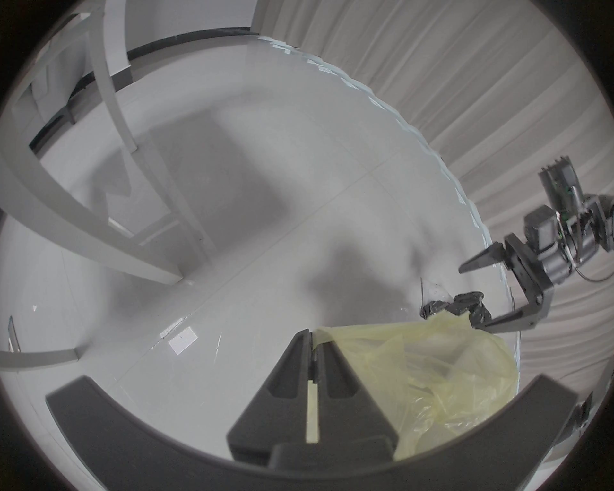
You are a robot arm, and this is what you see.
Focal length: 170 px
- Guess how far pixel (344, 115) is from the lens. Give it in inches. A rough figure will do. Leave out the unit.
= 22
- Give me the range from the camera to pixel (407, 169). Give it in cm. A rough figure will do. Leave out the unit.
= 58
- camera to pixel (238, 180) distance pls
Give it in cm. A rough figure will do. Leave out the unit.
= 33
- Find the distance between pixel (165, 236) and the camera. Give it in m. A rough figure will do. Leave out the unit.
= 0.25
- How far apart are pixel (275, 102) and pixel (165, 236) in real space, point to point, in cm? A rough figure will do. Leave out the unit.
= 55
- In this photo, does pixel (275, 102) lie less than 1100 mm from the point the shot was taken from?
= Yes
